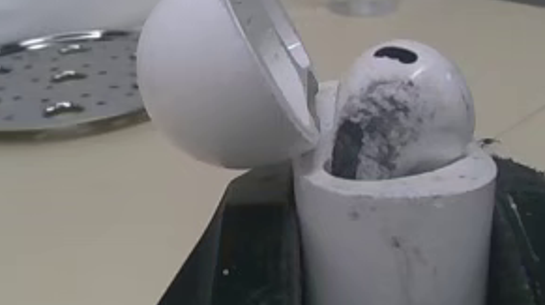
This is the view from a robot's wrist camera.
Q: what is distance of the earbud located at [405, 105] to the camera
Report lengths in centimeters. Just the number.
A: 7.2
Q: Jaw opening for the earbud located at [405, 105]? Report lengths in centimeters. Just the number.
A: 1.4
